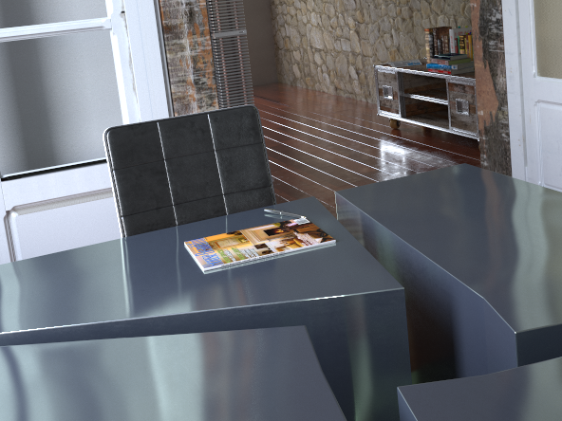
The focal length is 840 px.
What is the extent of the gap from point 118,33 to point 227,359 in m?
1.59

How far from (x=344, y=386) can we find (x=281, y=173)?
3.81 m

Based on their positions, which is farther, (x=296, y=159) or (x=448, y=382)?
(x=296, y=159)

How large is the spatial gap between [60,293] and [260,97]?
7.28 m

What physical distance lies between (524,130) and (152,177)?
2006 mm

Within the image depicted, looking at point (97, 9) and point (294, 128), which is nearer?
point (97, 9)

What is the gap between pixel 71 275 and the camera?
6.34 ft

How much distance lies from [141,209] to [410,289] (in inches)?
30.2

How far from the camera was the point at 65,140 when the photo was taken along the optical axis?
3090mm

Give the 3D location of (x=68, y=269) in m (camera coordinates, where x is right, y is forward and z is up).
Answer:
(-0.48, 1.97, -0.13)

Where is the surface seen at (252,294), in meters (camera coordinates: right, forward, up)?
(-0.06, 1.69, -0.16)

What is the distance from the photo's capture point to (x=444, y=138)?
5.92m

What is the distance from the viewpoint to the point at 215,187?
2326mm

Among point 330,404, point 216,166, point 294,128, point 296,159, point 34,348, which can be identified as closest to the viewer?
point 330,404

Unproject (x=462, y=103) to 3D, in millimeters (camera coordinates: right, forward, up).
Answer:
(1180, 5355, 689)

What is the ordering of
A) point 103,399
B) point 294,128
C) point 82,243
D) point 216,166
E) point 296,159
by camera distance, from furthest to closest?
point 294,128 → point 296,159 → point 82,243 → point 216,166 → point 103,399

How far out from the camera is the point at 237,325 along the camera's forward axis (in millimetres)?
1649

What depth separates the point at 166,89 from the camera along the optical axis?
282 cm

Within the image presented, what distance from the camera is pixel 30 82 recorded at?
3.00m

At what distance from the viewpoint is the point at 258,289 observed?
5.61ft

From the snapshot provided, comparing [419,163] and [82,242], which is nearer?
[82,242]

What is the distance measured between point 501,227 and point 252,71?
811 cm

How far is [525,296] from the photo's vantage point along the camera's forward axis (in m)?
1.51
